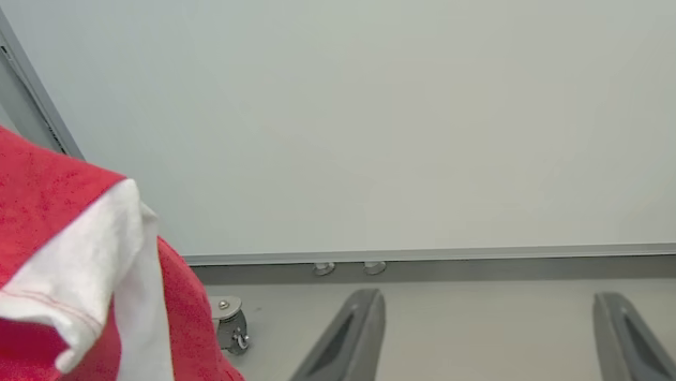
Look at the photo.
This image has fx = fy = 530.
Q: how far past point column 125, row 280 is point column 203, row 134, depth-wise
A: 63.8 centimetres
Q: is point column 164, row 149 behind point column 471, row 366 depth-wise
True or false?
A: true
Q: Which has the larger distance to the camera, point column 231, row 86 or point column 1, row 294?
A: point column 231, row 86
Q: Estimate the distance from the camera to point column 543, row 119.
A: 66.7 centimetres
Q: How far is point column 471, row 366 to point column 203, row 134?
A: 51.7 centimetres
